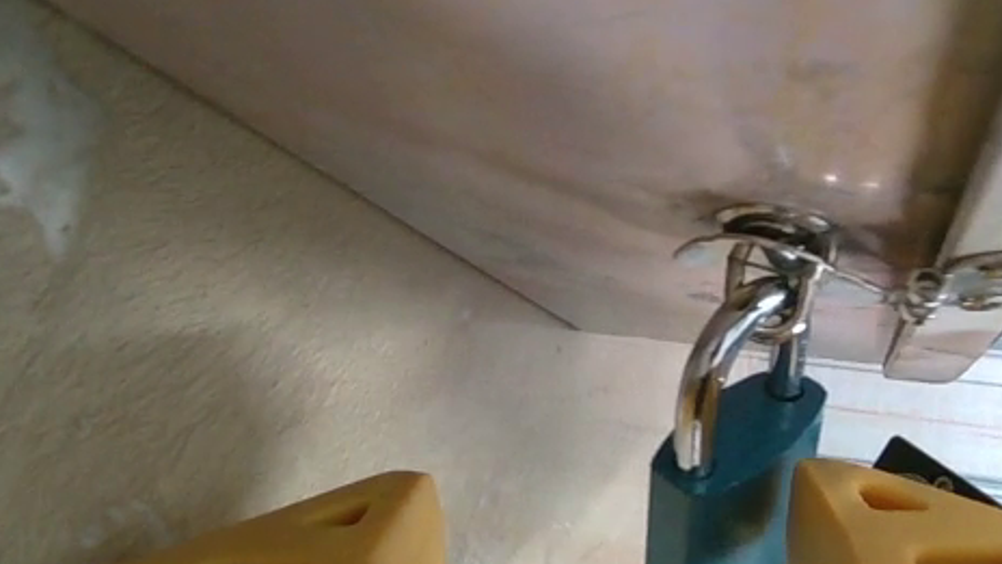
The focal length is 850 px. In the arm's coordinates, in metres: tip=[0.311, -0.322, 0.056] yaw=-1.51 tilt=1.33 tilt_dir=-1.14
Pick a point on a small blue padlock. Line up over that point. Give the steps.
Small blue padlock: at (722, 485)
Spot straight below the gripper: (607, 500)
Offset right in the image ≈ 0.001 m
Offset up in the image ≈ 0.004 m
Image right, in the arm's axes = (cos(yaw), sin(yaw)) = (cos(-1.51), sin(-1.51)) = (0.061, -0.998)
Image up, in the arm's axes = (-sin(yaw), cos(yaw)) = (0.998, 0.061)
Move = offset right × image right + offset up × image up = 0.001 × (0.061, -0.998) + 0.004 × (0.998, 0.061) = (0.004, -0.001) m
New position = tip + move = (0.311, -0.322) + (0.004, -0.001) = (0.315, -0.323) m
Length of the move = √(0.004² + (-0.001)²) = 0.004 m
Lined up before moving (within 0.02 m)? 0.004 < 0.02, so yes
